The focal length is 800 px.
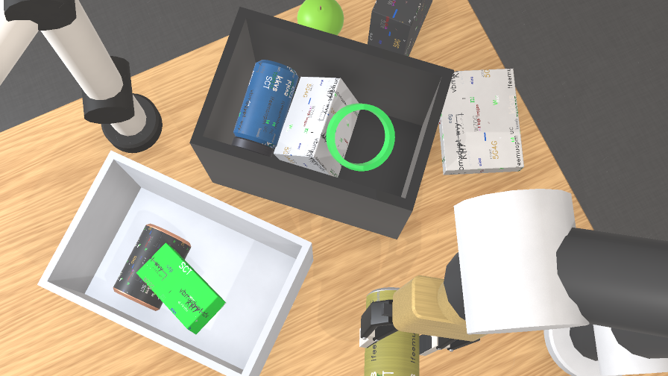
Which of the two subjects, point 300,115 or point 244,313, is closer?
point 300,115

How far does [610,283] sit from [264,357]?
1.944 ft

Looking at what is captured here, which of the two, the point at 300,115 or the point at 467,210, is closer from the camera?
the point at 467,210

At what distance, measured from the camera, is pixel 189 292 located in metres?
1.069

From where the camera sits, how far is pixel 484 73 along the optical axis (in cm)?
125.9

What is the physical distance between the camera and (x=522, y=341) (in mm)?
1194

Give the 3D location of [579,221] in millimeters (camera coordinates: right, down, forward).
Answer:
(381, 51, 1237)

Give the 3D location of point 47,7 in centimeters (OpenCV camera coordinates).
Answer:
(-28.1, -17.6, 78.1)

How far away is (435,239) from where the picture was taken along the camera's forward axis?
122.8cm

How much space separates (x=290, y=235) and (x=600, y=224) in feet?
4.341

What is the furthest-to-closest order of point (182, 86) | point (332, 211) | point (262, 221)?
point (182, 86), point (332, 211), point (262, 221)

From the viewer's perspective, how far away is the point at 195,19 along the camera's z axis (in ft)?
7.381

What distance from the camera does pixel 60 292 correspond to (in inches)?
40.70

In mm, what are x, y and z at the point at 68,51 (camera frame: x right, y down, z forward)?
(-302, -155, 906)

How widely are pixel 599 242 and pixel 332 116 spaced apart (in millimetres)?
511

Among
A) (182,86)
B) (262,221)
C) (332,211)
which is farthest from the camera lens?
(182,86)

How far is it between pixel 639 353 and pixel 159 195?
0.720 meters

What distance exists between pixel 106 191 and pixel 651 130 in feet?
5.318

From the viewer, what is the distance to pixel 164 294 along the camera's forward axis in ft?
3.543

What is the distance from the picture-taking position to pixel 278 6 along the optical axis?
226.2 centimetres

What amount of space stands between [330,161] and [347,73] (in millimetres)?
135

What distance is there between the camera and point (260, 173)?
1.075m

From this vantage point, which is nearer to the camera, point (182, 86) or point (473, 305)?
point (473, 305)
